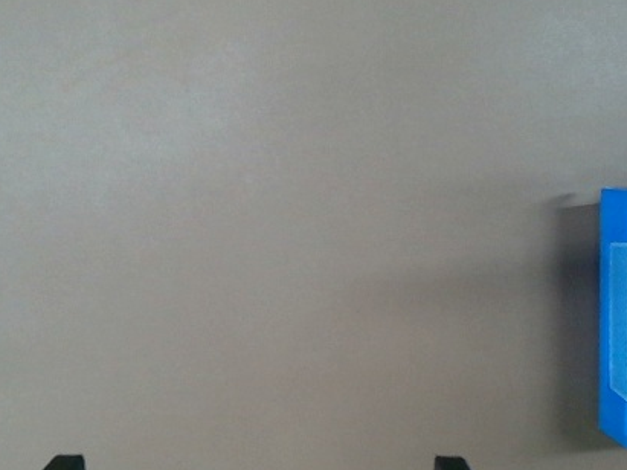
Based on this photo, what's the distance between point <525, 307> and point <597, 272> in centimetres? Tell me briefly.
Point <597, 272> lies at a distance from point <525, 307> of about 7.6 centimetres.

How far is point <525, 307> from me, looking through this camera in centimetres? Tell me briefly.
The z-distance from the camera to point <525, 307> is 59.2 centimetres.

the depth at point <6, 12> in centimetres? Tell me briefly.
The z-distance from the camera to point <6, 12> is 56.4 centimetres.

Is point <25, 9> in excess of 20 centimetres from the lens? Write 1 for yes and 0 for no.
1

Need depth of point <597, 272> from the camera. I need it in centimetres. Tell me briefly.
The camera sees point <597, 272> at a depth of 58.7 centimetres.

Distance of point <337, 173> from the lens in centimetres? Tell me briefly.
The camera is separated from point <337, 173> by 57.8 centimetres.

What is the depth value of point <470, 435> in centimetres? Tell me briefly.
The depth of point <470, 435> is 60.9 centimetres.

